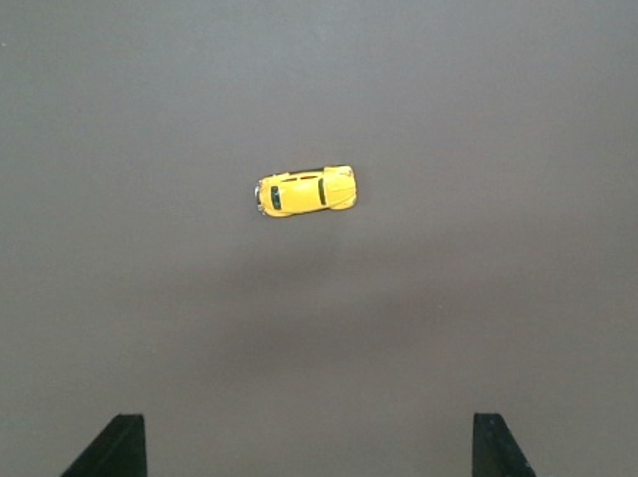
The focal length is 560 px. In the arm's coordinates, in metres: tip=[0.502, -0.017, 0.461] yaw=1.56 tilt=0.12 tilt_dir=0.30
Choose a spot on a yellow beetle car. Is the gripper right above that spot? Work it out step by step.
Yellow beetle car: at (304, 191)
Spot straight below the gripper: (319, 186)
Offset right in the image ≈ -0.016 m
Offset up in the image ≈ -0.004 m
Image right, in the arm's axes = (cos(yaw), sin(yaw)) = (cos(1.56), sin(1.56)) = (0.011, 1.000)
Image up, in the arm's axes = (-sin(yaw), cos(yaw)) = (-1.000, 0.011)
Move = offset right × image right + offset up × image up = -0.016 × (0.011, 1.000) + (-0.004) × (-1.000, 0.011) = (0.004, -0.016) m
New position = tip + move = (0.502, -0.017) + (0.004, -0.016) = (0.506, -0.033) m
Length of the move = √(0.004² + (-0.016)²) = 0.016 m
Lined up (within 0.02 m)? 0.016 < 0.02, so yes
